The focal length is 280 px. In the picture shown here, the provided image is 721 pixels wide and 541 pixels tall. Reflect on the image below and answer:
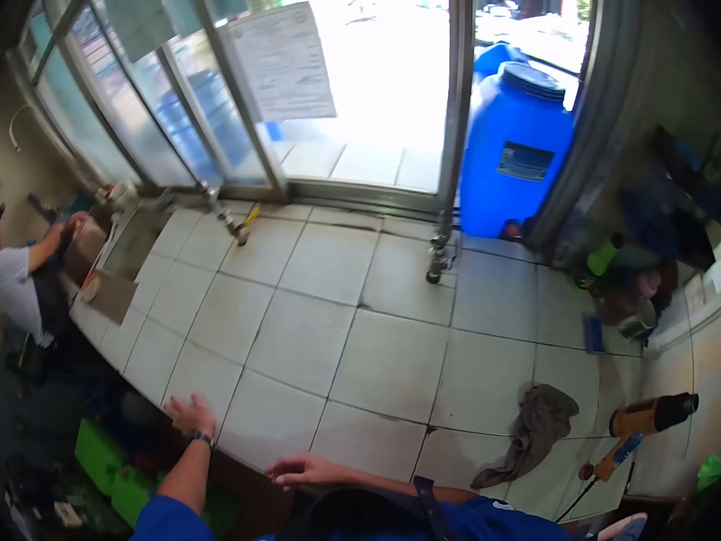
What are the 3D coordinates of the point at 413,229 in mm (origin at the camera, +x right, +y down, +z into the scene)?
(133, -102, 676)

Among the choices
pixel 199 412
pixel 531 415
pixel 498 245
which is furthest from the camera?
pixel 498 245

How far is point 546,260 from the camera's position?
0.577 m

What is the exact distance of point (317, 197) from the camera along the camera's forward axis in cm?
79.2

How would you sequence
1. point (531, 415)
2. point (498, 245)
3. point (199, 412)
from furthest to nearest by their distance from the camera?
point (498, 245) → point (199, 412) → point (531, 415)

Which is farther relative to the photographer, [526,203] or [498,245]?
[498,245]

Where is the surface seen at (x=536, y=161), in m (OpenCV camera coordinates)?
(0.318, -0.193, 0.396)

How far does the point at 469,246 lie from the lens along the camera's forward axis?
619mm

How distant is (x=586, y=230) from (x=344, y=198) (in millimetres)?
630

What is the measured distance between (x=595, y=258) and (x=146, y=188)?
1554 millimetres

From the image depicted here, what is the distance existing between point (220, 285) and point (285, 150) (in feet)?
5.416

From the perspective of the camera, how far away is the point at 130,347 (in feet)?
1.962

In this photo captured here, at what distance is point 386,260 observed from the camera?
0.636 metres

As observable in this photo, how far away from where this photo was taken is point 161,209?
864 mm

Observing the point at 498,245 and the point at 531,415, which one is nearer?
the point at 531,415

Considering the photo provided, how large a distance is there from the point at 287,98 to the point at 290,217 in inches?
13.23

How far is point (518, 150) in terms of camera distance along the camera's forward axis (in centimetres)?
38.7

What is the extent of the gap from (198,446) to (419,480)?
39.4 cm

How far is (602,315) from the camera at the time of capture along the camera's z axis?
48.3 cm

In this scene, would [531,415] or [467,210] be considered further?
[467,210]

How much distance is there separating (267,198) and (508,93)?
67.3 cm

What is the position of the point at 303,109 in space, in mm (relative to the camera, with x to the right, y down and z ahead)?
(-122, -352, 522)

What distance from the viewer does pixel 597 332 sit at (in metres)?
0.467
